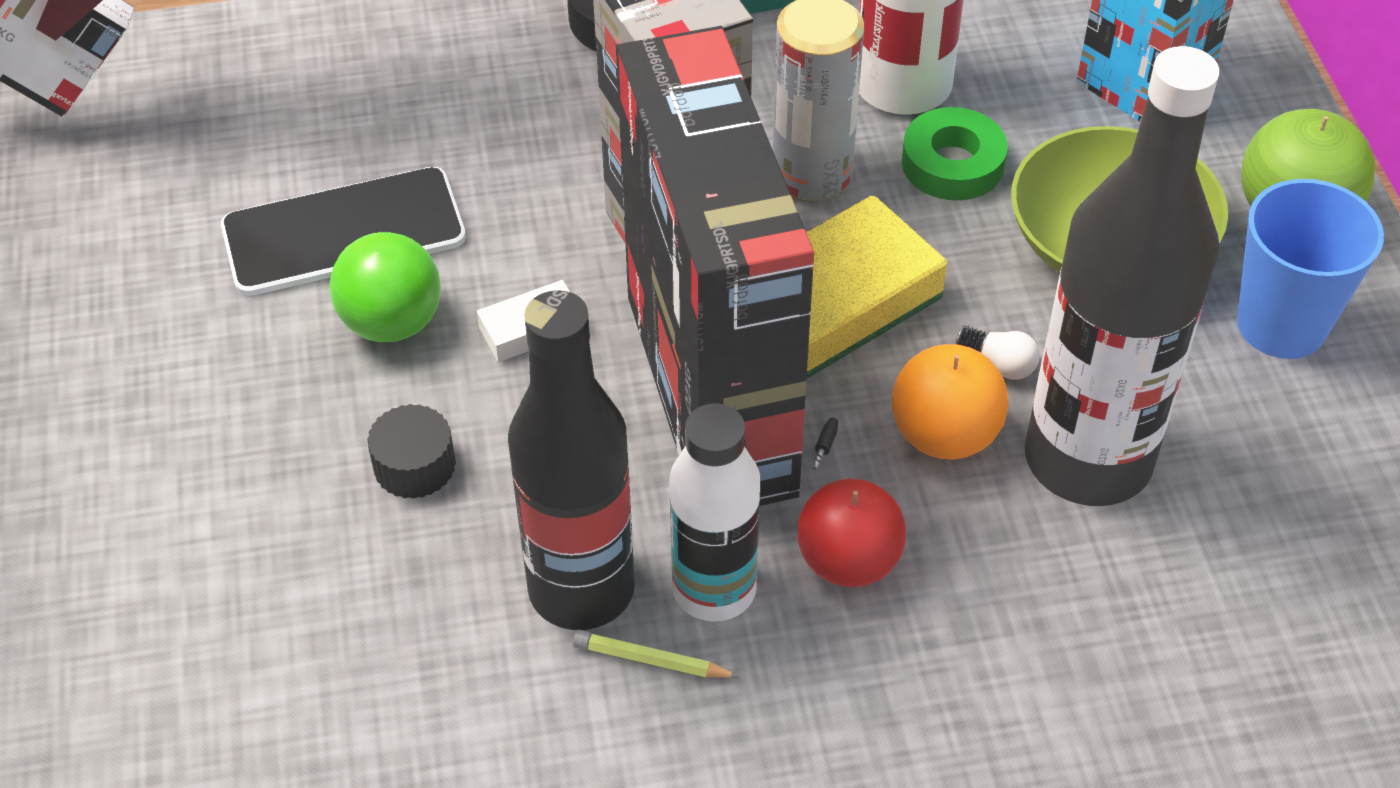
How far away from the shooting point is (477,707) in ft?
3.466

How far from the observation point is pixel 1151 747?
104.0 centimetres

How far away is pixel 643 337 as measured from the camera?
1204 mm

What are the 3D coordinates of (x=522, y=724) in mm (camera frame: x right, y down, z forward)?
(-94, 176, 1050)

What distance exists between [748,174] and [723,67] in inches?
3.21

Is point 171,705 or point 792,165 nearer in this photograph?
point 171,705

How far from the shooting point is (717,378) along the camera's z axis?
103.5cm

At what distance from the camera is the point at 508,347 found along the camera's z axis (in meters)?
1.199

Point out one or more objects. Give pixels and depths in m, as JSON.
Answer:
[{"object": "box", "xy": [714, 248], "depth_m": 0.978}, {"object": "bulb", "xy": [1003, 350], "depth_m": 1.177}]

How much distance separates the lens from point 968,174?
4.190ft

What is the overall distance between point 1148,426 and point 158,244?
0.631 meters

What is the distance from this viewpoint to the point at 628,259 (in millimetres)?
1198

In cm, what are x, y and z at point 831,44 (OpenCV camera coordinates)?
(7.9, -21.0, 118.5)

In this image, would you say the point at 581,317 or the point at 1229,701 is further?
the point at 1229,701

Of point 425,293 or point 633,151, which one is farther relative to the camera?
point 425,293

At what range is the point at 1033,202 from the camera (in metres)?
1.262

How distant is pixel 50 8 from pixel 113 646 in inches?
16.40

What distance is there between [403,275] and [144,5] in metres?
1.732
